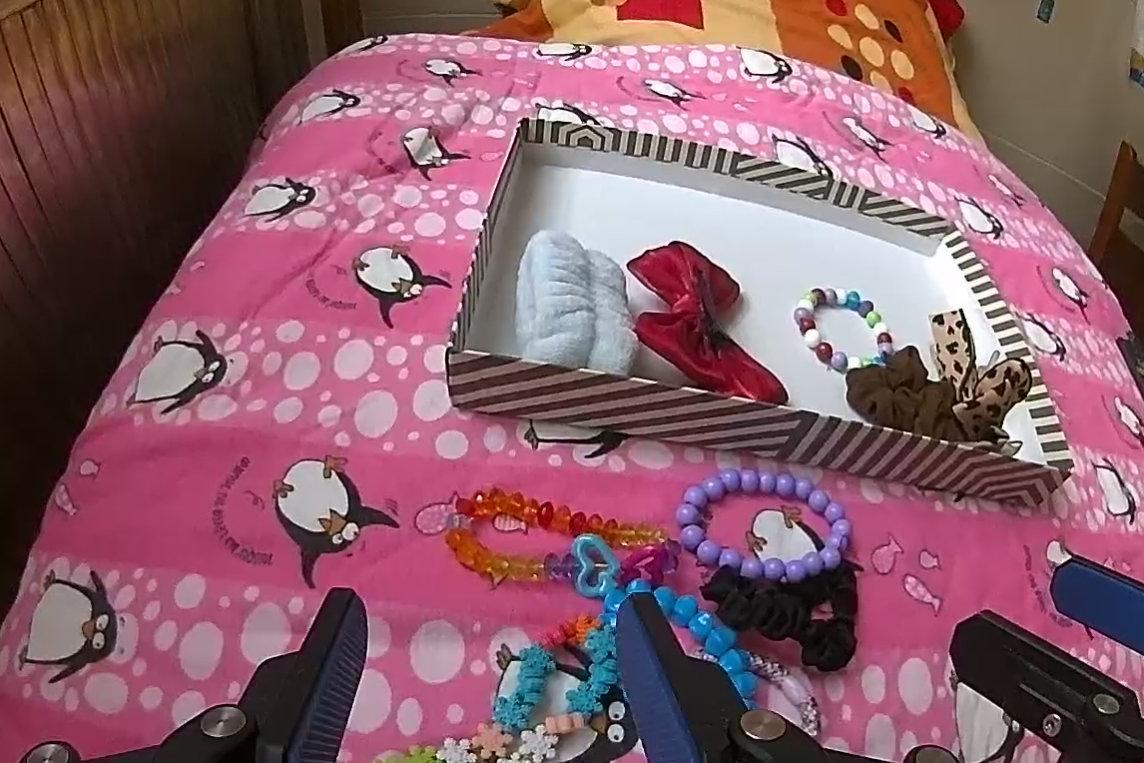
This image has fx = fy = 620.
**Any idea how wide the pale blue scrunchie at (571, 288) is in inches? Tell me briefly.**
Around 1.9 inches across.

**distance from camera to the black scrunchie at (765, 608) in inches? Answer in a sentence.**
The black scrunchie at (765, 608) sits about 7.7 inches away.

